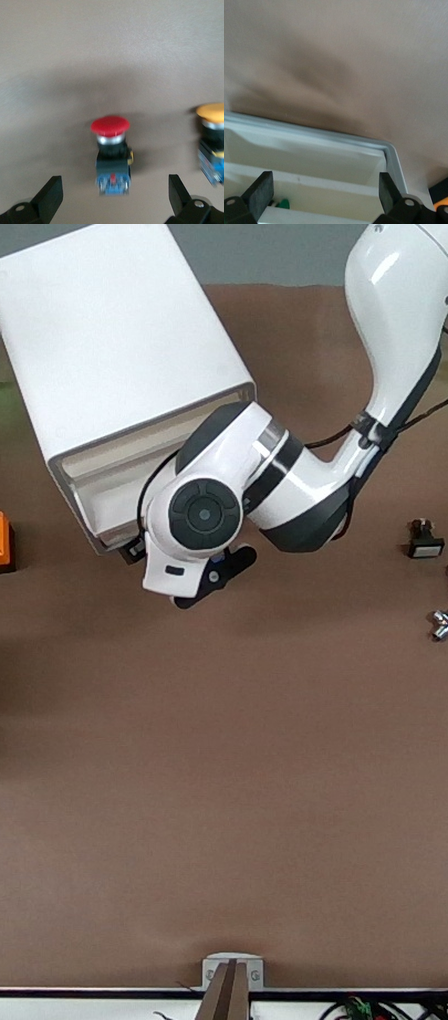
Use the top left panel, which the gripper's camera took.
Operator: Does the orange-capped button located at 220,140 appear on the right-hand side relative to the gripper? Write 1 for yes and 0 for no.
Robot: 1
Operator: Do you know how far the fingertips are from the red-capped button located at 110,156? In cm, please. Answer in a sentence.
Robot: The red-capped button located at 110,156 sits 2.7cm from the gripper's fingertips.
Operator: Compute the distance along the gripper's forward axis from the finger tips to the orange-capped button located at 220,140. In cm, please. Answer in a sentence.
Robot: Depth-wise, along the approach, the orange-capped button located at 220,140 lies in front of the fingers by 1.5cm.
